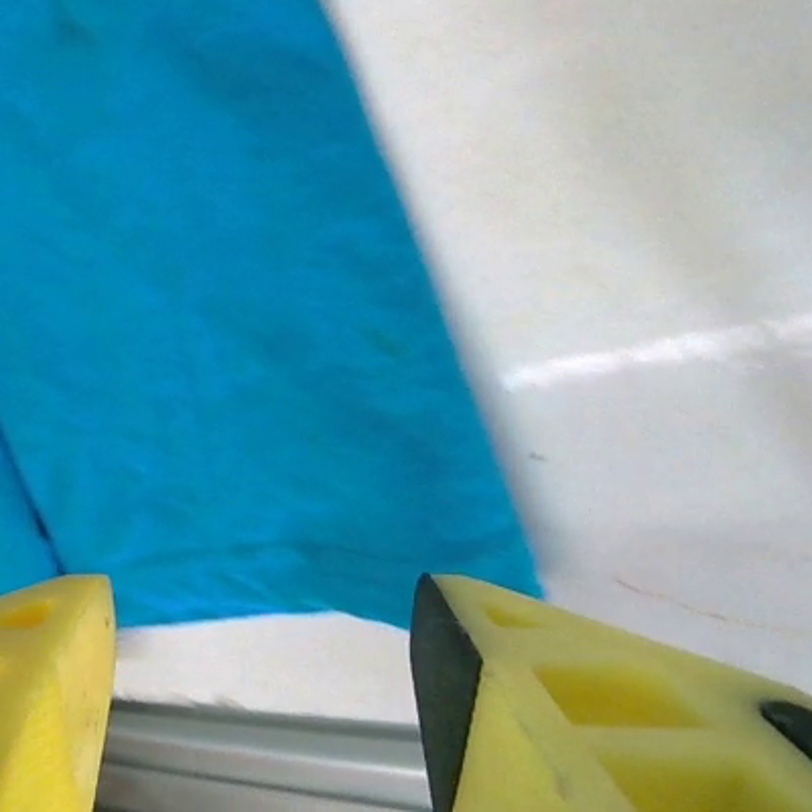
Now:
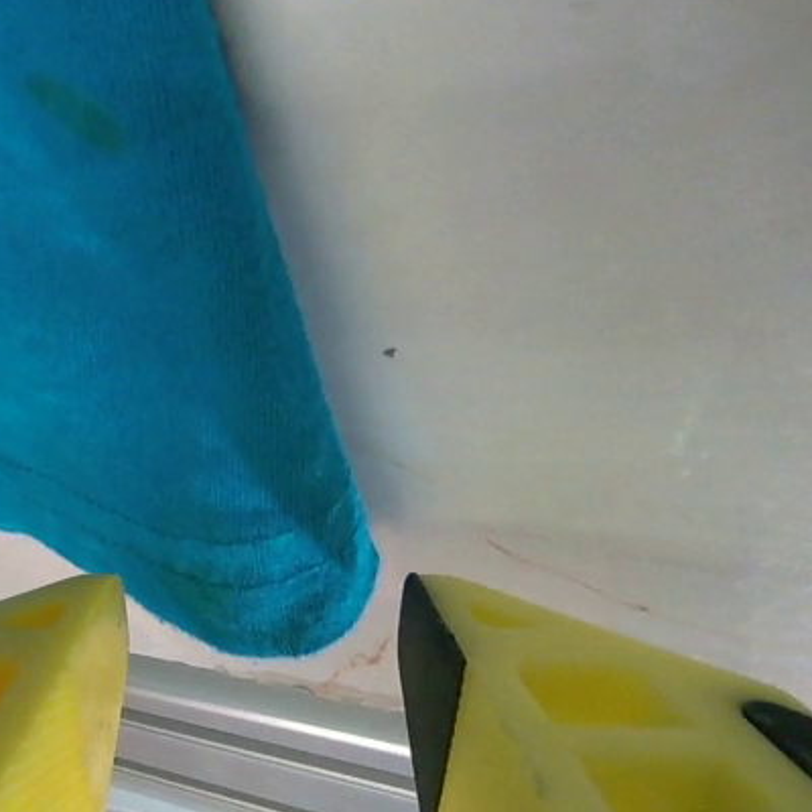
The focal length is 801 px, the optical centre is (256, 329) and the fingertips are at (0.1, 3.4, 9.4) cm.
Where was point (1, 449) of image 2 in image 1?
[307, 538]
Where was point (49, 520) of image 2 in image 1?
[338, 585]
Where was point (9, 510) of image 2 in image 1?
[307, 588]
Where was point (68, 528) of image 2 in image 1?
[352, 586]
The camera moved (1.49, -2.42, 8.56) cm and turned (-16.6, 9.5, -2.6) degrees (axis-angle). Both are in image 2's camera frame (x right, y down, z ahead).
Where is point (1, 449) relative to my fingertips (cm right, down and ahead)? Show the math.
Match in image 1: (307, 538)
Lens distortion: small
Without the rotation = (307, 538) rotated by (16.6, -9.5, 2.6) degrees = (169, 300)
Parallax in x = 169 - 1 = 168 px
Pixels from centre = 169 - 256 = -87 px
Depth = (focal length * move right - pixels from centre * move ahead) / parallax = (801 * 1.49 - (-87) * 8.56) / 168 = (1193.49 - (-744.72)) / 168 = 1938.21 / 168 = 11.5 cm
Right of the camera = (x - centre x) * depth / focal length = (1 - 256) * 11.5 / 801 = -3.7 cm
Down from the camera = (y - centre y) * depth / focal length = (449 - 329) * 11.5 / 801 = 1.7 cm
From the fingertips = (right, down, depth) - fingertips = (-3.7, 1.7, 11.5) - (0.1, 3.4, 9.4) = (-3.8, -1.7, 2.1) cm
Between the fingers? no
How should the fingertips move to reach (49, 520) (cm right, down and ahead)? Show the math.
Match in image 1: (338, 585)
Lens distortion: small
Without the rotation = (338, 585) rotated by (16.6, -9.5, 2.6) degrees = (197, 344)
Parallax in y = 344 - 520 = -176 px
Pixels from centre = 344 - 329 = 15 px
Depth = (focal length * move down - pixels from centre * move ahead) / parallax = (801 * (-2.42) - 15 * 8.56) / (-176) = (-1938.42 - 128.4) / (-176) = -2066.82 / (-176) = 11.7 cm
Right of the camera = (x - centre x) * depth / focal length = (49 - 256) * 11.7 / 801 = -3.0 cm
Down from the camera = (y - centre y) * depth / focal length = (520 - 329) * 11.7 / 801 = 2.8 cm
From the fingertips = (right, down, depth) - fingertips = (-3.0, 2.8, 11.7) - (0.1, 3.4, 9.4) = (-3.1, -0.6, 2.3) cm
Between the fingers? no
